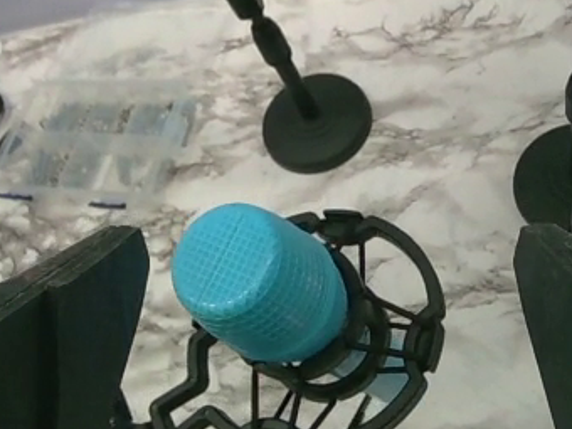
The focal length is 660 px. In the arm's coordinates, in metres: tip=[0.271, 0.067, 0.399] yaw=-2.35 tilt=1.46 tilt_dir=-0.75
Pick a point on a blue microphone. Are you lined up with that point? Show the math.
Blue microphone: at (256, 280)
Spot straight below the gripper: (415, 362)
Error right in the image ~ -0.032 m
Error up in the image ~ 0.008 m
Image right, in the arm's axes = (cos(yaw), sin(yaw)) = (cos(-2.35), sin(-2.35)) = (-0.703, -0.711)
Image up, in the arm's axes = (-sin(yaw), cos(yaw)) = (0.711, -0.703)
Move = error right * image right + error up * image up = -0.032 * (-0.703, -0.711) + 0.008 * (0.711, -0.703) = (0.028, 0.017) m
Goal = tip + move = (0.271, 0.067) + (0.028, 0.017) = (0.299, 0.084) m
Distance to move = sqrt(0.028**2 + 0.017**2) = 0.033 m
Lined up (within 0.02 m)? 0.033 >= 0.02, so no
